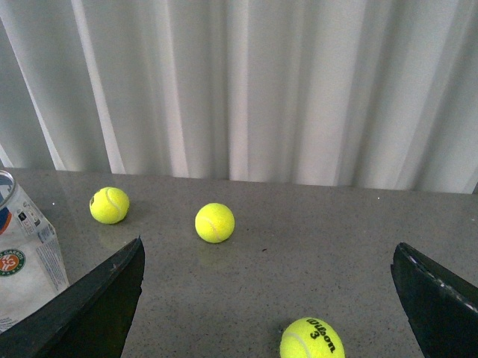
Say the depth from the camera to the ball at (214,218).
19.5 inches.
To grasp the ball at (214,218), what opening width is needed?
2.6 inches.
